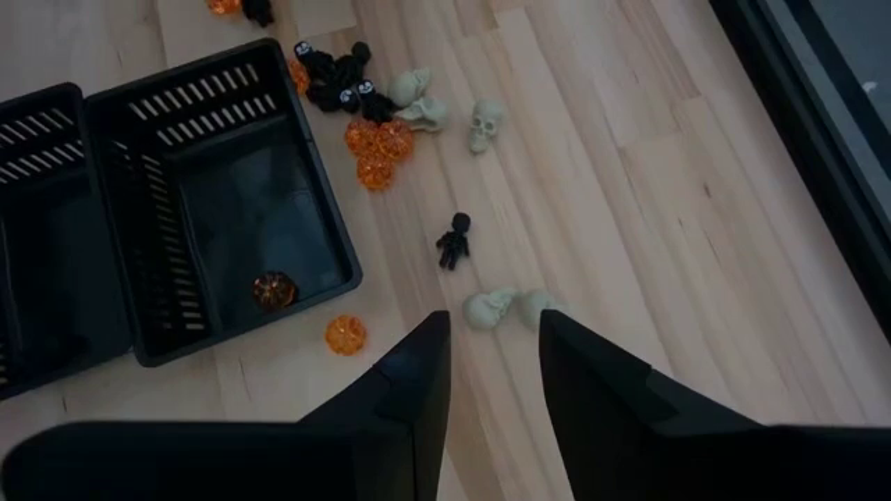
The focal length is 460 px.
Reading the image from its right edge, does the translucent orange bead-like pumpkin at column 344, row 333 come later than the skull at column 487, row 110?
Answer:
Yes
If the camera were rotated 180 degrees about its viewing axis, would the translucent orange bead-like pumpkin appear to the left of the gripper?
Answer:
No
